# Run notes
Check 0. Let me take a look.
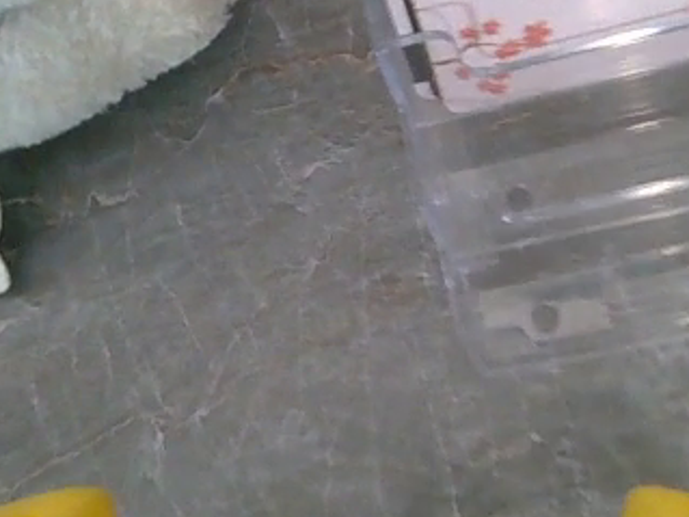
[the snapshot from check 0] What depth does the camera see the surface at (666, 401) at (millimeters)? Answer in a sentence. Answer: The surface at (666, 401) lies at roughly 199 mm from the camera.
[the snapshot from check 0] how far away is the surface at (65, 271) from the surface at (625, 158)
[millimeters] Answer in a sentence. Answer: The direct distance between the surface at (625, 158) and the surface at (65, 271) works out to 160 mm.
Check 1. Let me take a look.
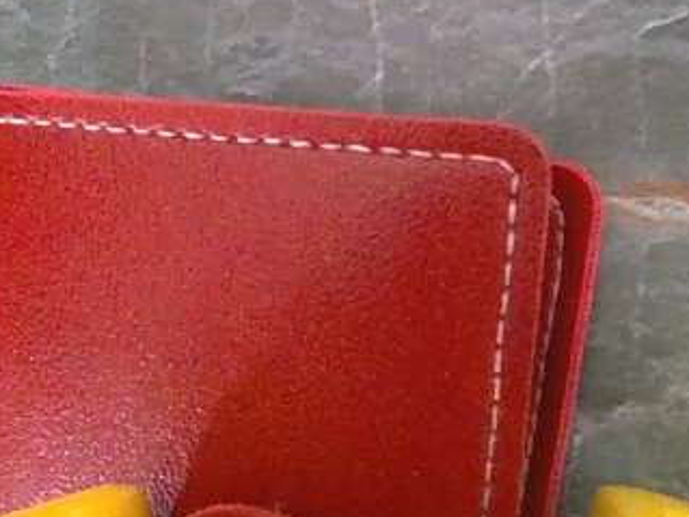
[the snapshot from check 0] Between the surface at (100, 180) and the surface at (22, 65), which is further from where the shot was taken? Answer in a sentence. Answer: Of the surface at (22, 65) and the surface at (100, 180), the camera is farther from the surface at (100, 180).
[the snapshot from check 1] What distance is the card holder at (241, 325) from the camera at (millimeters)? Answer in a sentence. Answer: The range from the camera to the card holder at (241, 325) is 88 mm.
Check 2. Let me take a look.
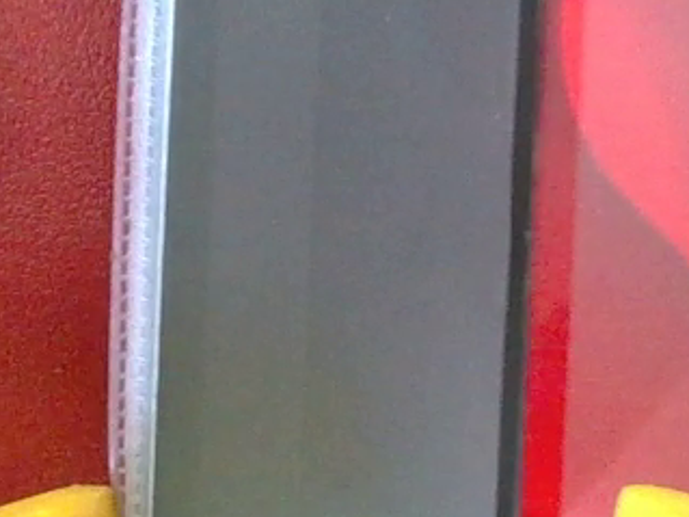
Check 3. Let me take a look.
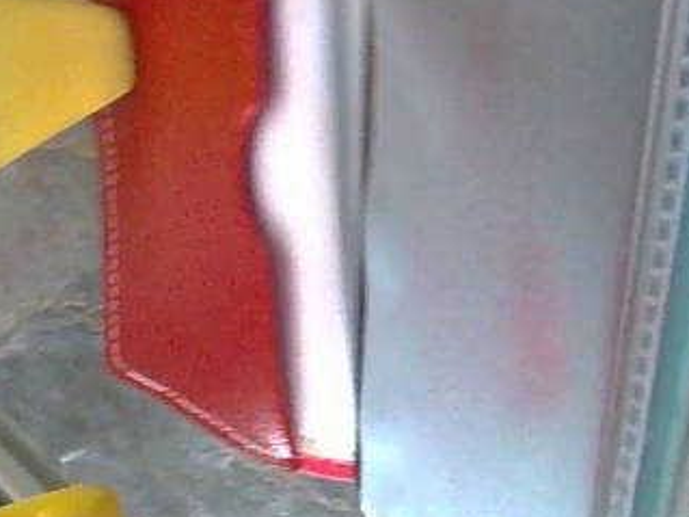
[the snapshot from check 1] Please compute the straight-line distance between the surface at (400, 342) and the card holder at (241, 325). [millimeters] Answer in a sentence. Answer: A string stretched from the surface at (400, 342) to the card holder at (241, 325) would measure 17 mm.
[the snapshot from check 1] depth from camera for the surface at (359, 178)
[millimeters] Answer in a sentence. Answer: The camera's distance to the surface at (359, 178) comes out to 82 mm.
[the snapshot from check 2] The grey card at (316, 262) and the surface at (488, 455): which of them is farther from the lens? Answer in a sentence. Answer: Between the grey card at (316, 262) and the surface at (488, 455), the greater distance from the camera belongs to the surface at (488, 455).
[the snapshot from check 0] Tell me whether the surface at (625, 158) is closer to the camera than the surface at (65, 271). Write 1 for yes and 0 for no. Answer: 1
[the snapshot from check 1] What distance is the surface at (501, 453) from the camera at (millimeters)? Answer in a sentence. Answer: As far as I can tell, the surface at (501, 453) is 83 mm from the camera.
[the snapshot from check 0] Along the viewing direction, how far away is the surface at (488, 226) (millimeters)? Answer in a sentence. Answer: Relative to the camera, the surface at (488, 226) sits at a depth of 219 mm.
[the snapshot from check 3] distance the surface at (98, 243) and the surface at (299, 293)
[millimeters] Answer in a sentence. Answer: Measured in 3D, the distance from the surface at (98, 243) to the surface at (299, 293) is 84 mm.
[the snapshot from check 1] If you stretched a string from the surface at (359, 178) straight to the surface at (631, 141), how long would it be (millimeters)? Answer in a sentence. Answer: The actual distance between the surface at (359, 178) and the surface at (631, 141) is close to 29 mm.
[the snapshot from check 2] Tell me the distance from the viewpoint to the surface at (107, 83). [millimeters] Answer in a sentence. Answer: The surface at (107, 83) appears at a camera distance of 100 mm.
